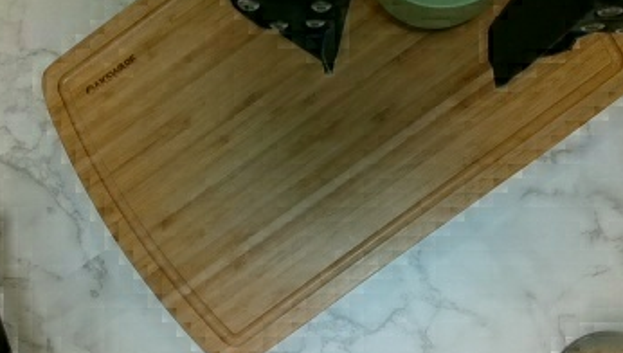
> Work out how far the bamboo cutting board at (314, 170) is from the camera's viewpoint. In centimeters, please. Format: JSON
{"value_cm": 42.7}
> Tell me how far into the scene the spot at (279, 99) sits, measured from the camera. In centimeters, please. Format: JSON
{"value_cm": 43.5}
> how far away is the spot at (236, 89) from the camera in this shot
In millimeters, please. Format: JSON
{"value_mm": 440}
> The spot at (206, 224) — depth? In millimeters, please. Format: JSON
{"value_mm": 430}
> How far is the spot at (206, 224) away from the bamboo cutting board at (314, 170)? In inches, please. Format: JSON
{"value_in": 3.7}
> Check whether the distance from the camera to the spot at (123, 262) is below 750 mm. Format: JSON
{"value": true}
